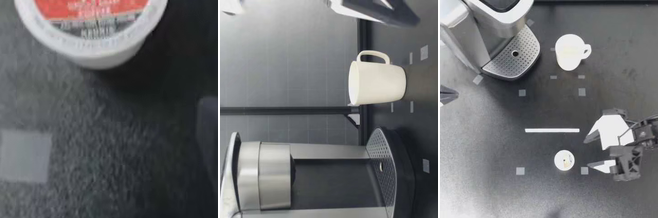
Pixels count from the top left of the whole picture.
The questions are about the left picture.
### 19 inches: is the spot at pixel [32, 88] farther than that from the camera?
No.

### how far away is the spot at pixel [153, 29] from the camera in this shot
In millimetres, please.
249 millimetres.

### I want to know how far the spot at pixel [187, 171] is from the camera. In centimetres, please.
23.8 centimetres.

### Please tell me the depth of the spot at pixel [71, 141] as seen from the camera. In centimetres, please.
24.3 centimetres.

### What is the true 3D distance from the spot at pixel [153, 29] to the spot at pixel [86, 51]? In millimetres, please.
35 millimetres.

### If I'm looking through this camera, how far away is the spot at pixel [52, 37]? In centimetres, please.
22.7 centimetres.

